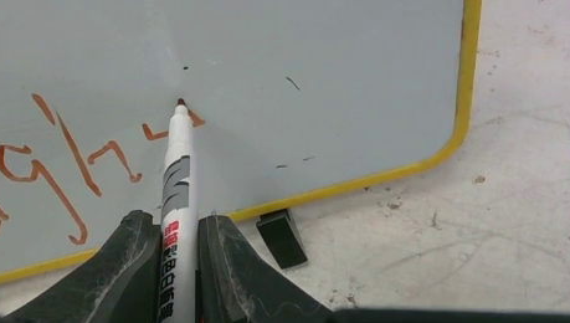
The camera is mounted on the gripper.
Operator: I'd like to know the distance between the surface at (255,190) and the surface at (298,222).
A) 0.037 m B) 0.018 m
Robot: A
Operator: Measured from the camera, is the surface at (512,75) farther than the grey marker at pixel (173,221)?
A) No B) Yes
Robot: B
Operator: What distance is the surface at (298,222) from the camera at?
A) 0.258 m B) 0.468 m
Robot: A
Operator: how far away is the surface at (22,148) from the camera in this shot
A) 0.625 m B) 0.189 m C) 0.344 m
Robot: B
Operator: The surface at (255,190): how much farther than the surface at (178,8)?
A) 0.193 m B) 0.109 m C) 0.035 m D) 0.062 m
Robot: D
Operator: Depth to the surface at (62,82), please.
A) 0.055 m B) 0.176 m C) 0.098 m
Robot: B
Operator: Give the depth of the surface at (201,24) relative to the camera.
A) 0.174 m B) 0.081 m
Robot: A
